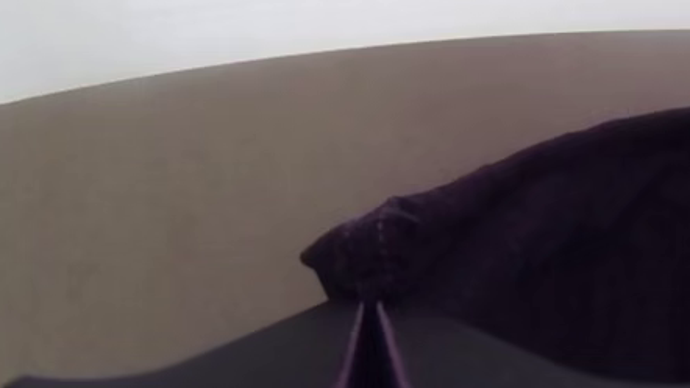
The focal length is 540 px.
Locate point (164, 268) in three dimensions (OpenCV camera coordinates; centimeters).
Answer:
(-6.6, 2.8, 19.0)

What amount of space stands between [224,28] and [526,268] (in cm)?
29.2

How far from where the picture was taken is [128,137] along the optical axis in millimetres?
202

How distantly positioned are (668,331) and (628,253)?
0.044 metres

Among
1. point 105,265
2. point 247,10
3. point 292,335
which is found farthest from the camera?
point 247,10

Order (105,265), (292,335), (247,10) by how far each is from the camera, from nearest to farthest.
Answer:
(292,335)
(105,265)
(247,10)

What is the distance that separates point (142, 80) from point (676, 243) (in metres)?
0.255

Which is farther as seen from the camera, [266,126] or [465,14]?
[465,14]

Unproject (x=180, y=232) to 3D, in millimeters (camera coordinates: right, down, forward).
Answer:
(-61, 15, 195)

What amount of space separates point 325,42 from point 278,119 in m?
0.234

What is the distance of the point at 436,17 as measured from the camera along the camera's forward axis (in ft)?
1.399

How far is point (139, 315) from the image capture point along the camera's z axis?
0.602 ft

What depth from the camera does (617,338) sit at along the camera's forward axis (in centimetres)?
20.8

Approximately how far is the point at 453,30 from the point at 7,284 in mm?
385

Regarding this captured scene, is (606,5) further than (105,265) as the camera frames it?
Yes

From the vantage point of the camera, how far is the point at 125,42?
37.7 cm

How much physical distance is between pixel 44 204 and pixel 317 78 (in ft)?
0.407

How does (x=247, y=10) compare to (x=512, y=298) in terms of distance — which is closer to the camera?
(x=512, y=298)

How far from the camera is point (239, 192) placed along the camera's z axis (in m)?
0.203

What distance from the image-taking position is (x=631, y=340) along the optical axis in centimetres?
20.9

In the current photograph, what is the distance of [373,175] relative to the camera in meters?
0.213

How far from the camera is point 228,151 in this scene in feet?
0.678

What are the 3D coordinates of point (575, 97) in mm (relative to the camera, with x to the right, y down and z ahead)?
(111, -46, 241)
